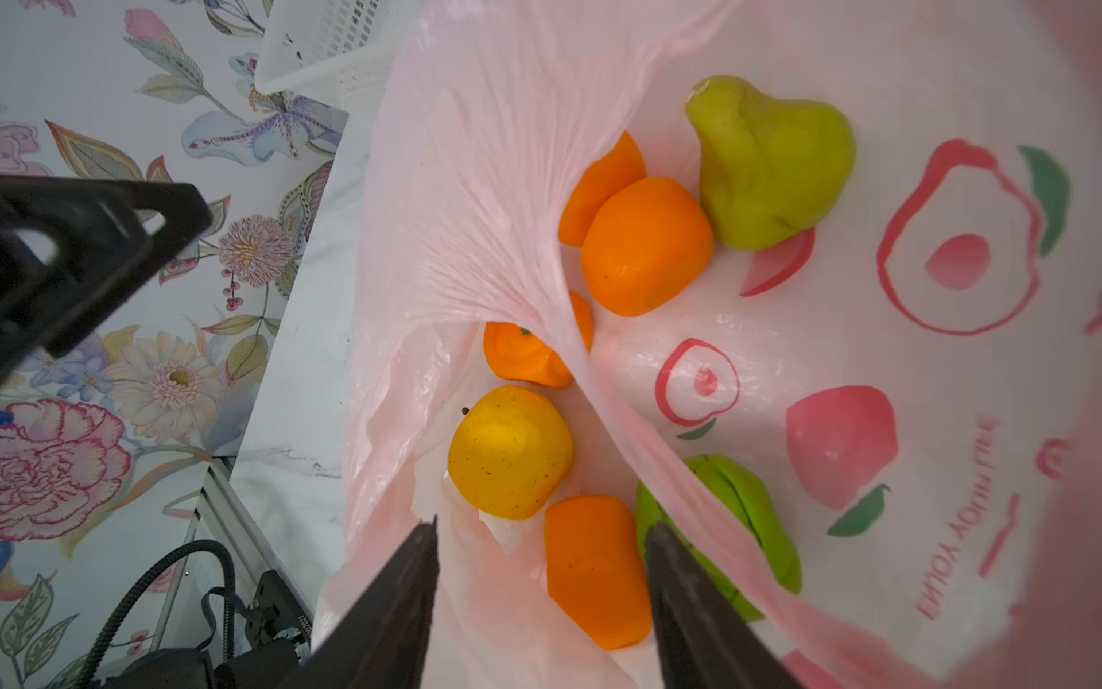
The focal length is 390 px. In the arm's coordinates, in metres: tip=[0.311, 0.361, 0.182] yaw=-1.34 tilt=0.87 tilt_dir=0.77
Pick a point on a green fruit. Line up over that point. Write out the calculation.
Green fruit: pixel (778, 149)
Spot straight below the gripper: (682, 487)
Offset right in the picture: about 0.069 m
Offset up in the picture: about 0.145 m
Picture right, in the arm's axes = (cos(yaw), sin(yaw)) = (cos(-1.34), sin(-1.34)) = (0.229, -0.973)
Picture up, in the arm's axes = (-sin(yaw), cos(yaw)) = (0.973, 0.229)
Move = offset right * picture right + offset up * picture up = 0.069 * (0.229, -0.973) + 0.145 * (0.973, 0.229) = (0.157, -0.034) m
Target = tip + move = (0.311, 0.361) + (0.157, -0.034) = (0.468, 0.327) m
Distance to move = sqrt(0.157^2 + (-0.034)^2) = 0.161 m
Already lined up (within 0.02 m)? 0.161 >= 0.02, so no
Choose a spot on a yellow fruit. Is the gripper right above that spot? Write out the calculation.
Yellow fruit: pixel (511, 455)
Spot straight below the gripper: (682, 487)
Offset right in the picture: about -0.078 m
Offset up in the picture: about 0.016 m
Picture right, in the arm's axes = (cos(yaw), sin(yaw)) = (cos(-1.34), sin(-1.34)) = (0.229, -0.973)
Picture up, in the arm's axes = (-sin(yaw), cos(yaw)) = (0.973, 0.229)
Move = offset right * picture right + offset up * picture up = -0.078 * (0.229, -0.973) + 0.016 * (0.973, 0.229) = (-0.002, 0.080) m
Target = tip + move = (0.311, 0.361) + (-0.002, 0.080) = (0.309, 0.441) m
Distance to move = sqrt((-0.002)^2 + 0.080^2) = 0.080 m
Lined up (within 0.02 m)? 0.080 >= 0.02, so no
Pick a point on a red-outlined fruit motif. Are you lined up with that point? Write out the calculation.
Red-outlined fruit motif: pixel (698, 386)
Spot straight below the gripper: (682, 487)
Offset right in the picture: about 0.015 m
Offset up in the picture: about 0.055 m
Picture right, in the arm's axes = (cos(yaw), sin(yaw)) = (cos(-1.34), sin(-1.34)) = (0.229, -0.973)
Picture up, in the arm's axes = (-sin(yaw), cos(yaw)) = (0.973, 0.229)
Move = offset right * picture right + offset up * picture up = 0.015 * (0.229, -0.973) + 0.055 * (0.973, 0.229) = (0.057, -0.002) m
Target = tip + move = (0.311, 0.361) + (0.057, -0.002) = (0.368, 0.359) m
Distance to move = sqrt(0.057^2 + (-0.002)^2) = 0.057 m
Lined up (within 0.02 m)? 0.057 >= 0.02, so no
